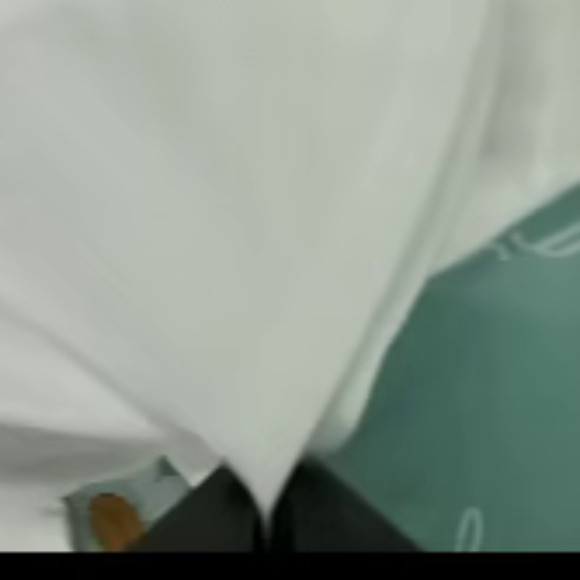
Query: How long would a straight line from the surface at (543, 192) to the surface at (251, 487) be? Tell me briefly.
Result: roughly 0.131 m
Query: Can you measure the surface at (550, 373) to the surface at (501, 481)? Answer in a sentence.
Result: The distance is about 0.044 m.
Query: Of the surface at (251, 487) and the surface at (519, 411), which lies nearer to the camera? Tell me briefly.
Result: Looks like the surface at (251, 487).
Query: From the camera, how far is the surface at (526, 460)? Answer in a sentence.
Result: It's 0.263 m away.
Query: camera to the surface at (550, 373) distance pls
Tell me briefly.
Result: Approximately 0.250 m.
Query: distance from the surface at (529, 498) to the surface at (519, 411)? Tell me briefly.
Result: approx 0.031 m
